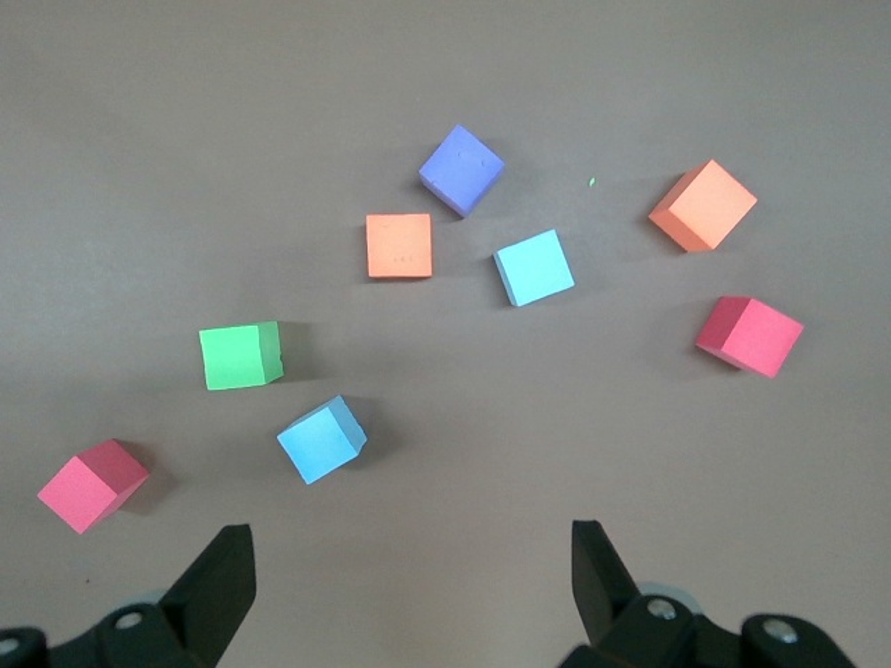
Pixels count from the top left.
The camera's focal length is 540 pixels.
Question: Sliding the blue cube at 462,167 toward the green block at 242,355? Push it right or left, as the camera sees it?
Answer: Left

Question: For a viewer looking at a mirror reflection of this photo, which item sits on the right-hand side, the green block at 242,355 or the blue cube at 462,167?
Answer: The green block

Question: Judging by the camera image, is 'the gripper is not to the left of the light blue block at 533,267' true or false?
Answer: False

